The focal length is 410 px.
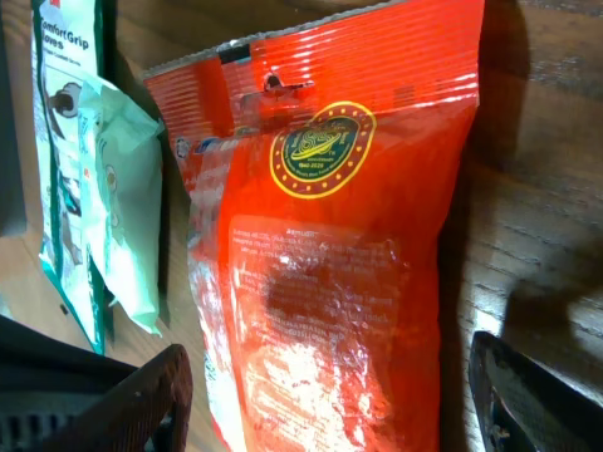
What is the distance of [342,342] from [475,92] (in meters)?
0.07

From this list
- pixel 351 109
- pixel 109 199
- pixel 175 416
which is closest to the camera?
pixel 175 416

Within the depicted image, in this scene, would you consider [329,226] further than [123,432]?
Yes

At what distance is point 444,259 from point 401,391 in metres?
0.04

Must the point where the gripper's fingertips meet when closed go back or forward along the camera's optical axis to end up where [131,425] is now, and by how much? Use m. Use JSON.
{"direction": "back", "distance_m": 0.026}

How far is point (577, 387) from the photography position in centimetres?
8.7

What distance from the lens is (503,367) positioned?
2.96 inches

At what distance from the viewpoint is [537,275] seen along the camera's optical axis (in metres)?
0.09

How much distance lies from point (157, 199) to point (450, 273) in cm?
15.3

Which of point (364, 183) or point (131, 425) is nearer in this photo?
point (131, 425)

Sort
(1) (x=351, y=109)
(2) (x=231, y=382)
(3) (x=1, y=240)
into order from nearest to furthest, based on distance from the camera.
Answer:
(1) (x=351, y=109)
(2) (x=231, y=382)
(3) (x=1, y=240)

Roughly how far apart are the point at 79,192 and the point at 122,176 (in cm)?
8.9

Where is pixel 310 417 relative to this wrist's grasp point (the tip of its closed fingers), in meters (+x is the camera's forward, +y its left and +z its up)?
(0.017, 0.002, -0.018)

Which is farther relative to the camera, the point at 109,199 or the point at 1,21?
the point at 1,21

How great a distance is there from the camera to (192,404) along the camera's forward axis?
238 mm

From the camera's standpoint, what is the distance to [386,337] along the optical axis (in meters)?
0.10

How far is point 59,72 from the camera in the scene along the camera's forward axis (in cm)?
24.2

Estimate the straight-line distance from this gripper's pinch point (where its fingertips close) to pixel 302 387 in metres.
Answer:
0.02

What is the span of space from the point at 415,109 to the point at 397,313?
49 mm

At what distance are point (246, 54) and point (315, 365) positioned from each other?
3.71 inches

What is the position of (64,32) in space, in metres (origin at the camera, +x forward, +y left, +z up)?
(0.230, 0.131, 0.108)

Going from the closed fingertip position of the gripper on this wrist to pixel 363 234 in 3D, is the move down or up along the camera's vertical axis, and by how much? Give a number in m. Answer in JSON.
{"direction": "up", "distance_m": 0.033}

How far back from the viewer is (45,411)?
125 millimetres

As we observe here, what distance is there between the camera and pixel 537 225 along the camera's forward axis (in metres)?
0.09

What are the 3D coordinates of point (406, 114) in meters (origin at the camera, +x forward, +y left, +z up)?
(0.097, -0.026, 0.027)

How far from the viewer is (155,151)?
19.3 centimetres

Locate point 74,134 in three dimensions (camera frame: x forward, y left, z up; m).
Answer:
(0.243, 0.133, 0.053)
